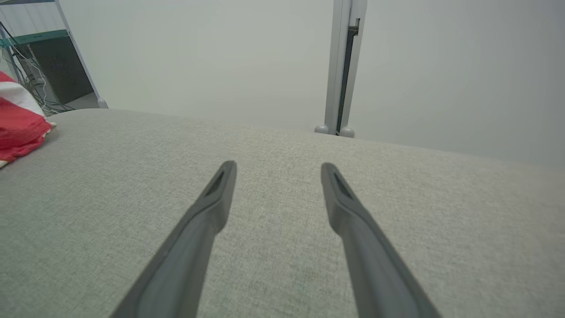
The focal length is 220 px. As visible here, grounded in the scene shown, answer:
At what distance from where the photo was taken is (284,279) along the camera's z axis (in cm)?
13.6

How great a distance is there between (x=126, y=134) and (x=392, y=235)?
37.3 cm

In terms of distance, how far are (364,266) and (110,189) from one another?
246 mm

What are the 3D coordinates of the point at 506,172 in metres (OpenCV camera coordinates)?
(0.256, 0.019, 0.232)

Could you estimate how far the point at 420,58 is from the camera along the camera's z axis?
1.453ft

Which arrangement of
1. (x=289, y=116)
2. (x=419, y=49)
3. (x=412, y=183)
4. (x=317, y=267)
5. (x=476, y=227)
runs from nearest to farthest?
(x=317, y=267), (x=476, y=227), (x=412, y=183), (x=419, y=49), (x=289, y=116)

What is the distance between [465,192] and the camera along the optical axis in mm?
199

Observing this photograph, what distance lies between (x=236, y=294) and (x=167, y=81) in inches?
30.03

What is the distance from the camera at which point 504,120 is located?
1.452ft

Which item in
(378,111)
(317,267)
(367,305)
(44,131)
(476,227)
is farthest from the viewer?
(378,111)

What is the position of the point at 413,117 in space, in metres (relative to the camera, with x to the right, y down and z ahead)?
(0.319, -0.093, 0.510)

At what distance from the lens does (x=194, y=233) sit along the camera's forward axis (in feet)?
0.220

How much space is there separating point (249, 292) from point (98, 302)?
0.094 meters

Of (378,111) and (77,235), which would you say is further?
(378,111)

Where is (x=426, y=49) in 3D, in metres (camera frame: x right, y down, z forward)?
(0.300, -0.219, 0.431)

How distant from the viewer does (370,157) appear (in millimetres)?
260

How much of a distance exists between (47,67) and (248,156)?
205.7 centimetres

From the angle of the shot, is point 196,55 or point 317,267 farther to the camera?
point 196,55

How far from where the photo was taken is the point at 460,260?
0.465 ft

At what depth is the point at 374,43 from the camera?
459 millimetres

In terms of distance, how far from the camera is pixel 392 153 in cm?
26.7

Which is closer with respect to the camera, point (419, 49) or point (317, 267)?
point (317, 267)

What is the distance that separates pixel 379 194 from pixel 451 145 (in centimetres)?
45.4
